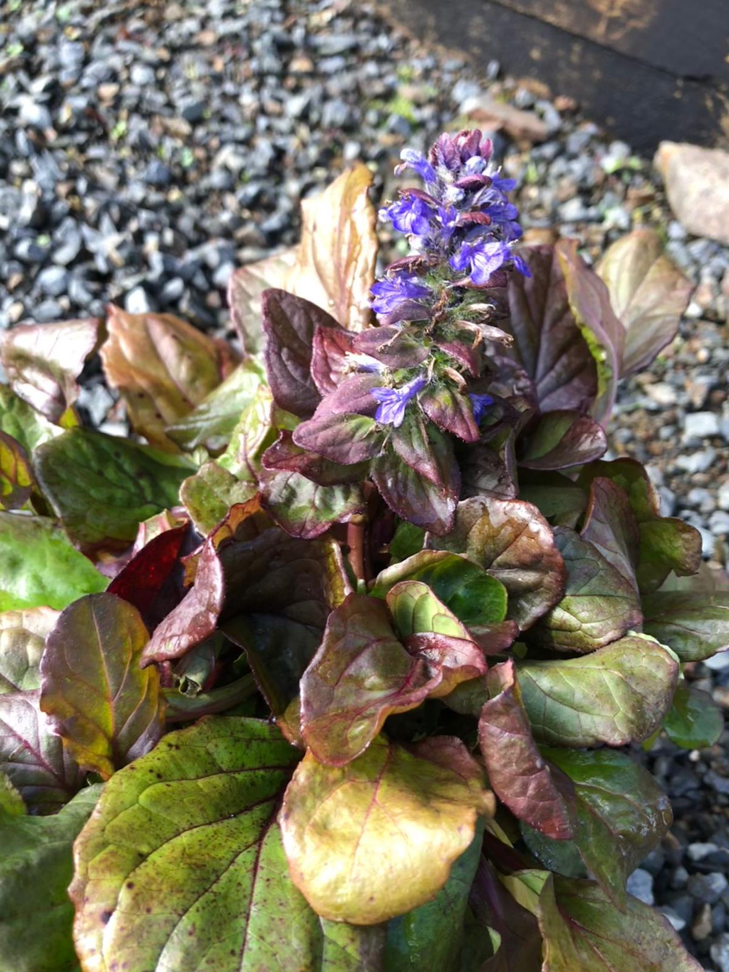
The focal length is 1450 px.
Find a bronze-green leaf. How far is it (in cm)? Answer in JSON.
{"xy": [101, 683], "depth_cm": 39.6}
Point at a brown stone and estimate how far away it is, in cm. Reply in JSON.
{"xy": [505, 119], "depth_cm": 73.6}
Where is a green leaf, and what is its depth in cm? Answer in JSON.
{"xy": [380, 826], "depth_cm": 35.4}
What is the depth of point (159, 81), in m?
0.727
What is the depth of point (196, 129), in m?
0.715
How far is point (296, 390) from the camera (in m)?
0.414
